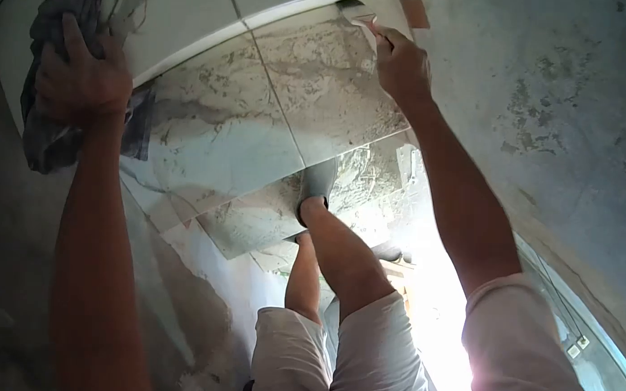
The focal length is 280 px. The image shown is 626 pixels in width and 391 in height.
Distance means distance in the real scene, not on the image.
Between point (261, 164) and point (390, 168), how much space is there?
462 mm

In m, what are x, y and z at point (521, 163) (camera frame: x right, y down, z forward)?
(0.319, -0.052, 0.337)

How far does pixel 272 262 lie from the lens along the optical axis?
1232 mm

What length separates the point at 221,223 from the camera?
32.78 inches

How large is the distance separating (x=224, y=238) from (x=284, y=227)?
0.659ft

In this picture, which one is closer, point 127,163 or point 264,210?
point 127,163

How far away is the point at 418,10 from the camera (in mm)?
391

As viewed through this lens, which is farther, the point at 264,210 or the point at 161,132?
the point at 264,210

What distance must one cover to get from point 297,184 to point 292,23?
474 mm

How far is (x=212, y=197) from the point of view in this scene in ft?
1.845

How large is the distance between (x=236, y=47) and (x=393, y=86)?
0.287 metres

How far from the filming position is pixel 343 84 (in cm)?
49.5

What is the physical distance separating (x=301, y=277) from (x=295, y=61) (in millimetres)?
672

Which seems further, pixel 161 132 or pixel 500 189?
pixel 161 132

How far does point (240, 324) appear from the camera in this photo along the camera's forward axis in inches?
29.41

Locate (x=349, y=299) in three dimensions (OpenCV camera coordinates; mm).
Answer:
(57, 172, 431)

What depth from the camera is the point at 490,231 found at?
0.823ft

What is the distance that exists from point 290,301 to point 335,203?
33.7 centimetres

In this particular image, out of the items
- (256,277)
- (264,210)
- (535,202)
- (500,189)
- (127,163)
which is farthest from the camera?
(256,277)

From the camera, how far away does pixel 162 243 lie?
1.886 feet

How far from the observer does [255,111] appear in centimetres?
49.4

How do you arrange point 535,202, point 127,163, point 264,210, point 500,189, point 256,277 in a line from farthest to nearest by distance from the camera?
1. point 256,277
2. point 264,210
3. point 127,163
4. point 500,189
5. point 535,202

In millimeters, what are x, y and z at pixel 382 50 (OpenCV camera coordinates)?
(91, -201, 336)
